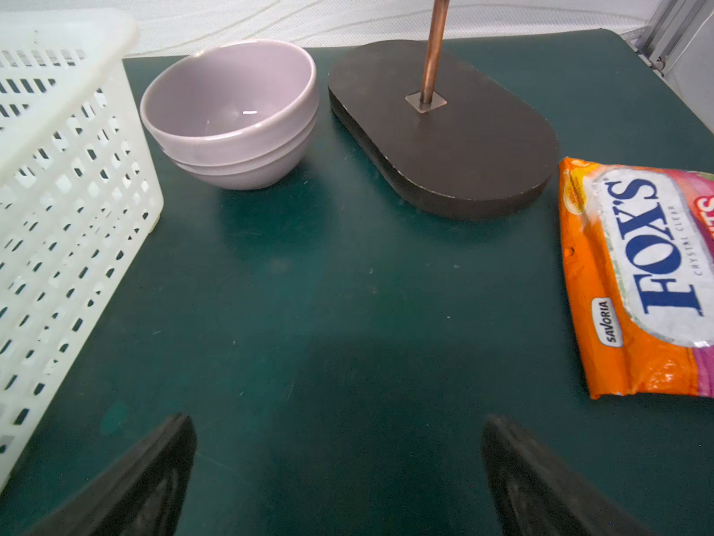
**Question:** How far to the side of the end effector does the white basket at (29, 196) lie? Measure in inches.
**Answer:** 4.9 to the left

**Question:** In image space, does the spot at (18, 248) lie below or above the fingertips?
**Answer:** above

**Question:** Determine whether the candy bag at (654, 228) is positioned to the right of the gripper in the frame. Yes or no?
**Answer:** yes

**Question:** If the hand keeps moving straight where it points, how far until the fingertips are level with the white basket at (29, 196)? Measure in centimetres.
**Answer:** 5.6

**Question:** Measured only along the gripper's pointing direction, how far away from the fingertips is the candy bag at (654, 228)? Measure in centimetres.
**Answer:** 8.7

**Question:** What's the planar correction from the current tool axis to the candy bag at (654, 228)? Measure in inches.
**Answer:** 6.6 to the right, then 1.3 up

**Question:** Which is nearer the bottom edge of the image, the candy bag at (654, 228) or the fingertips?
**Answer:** the fingertips

